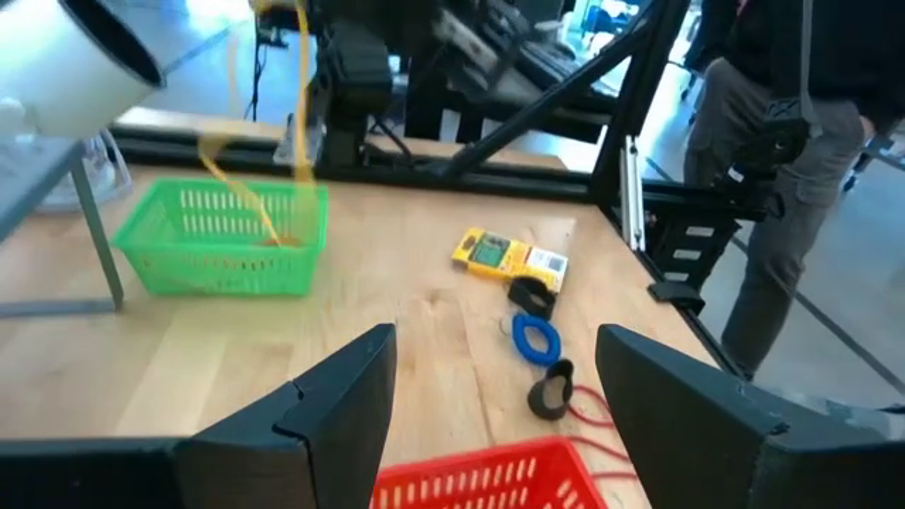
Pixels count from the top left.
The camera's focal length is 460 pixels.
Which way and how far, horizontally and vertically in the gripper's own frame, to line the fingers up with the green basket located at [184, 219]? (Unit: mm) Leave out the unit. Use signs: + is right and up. [-271, -57]
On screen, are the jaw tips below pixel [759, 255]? yes
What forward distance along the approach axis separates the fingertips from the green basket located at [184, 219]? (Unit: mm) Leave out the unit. 323
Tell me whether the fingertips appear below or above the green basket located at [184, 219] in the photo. below
